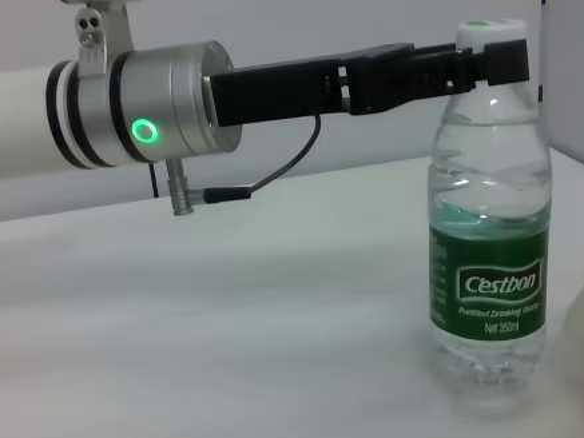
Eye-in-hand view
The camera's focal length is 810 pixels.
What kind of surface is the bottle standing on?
It is standing on a plain white surface, like a tabletop.
Find the real distance, not the image one, between the spot at (463, 118) and the bottle @ (489, 216). I need it in inches. Answer in a sentence.
A straight line from the spot at (463, 118) to the bottle @ (489, 216) would be 1.9 inches long.
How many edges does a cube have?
Twelve edges.
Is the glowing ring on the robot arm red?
No, it's green.
Which is more close to camera, the spot at (210, 146) or the spot at (222, 261)? Answer in a sentence.
Out of the spot at (210, 146) and the spot at (222, 261), closest to the camera is the spot at (210, 146).
At what distance from the camera does the bottle @ (489, 216) appear in inches? Answer in a sentence.
The bottle @ (489, 216) has a depth from the camera of 14.7 inches.
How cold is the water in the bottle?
I can't tell the water's temperature from a photo.
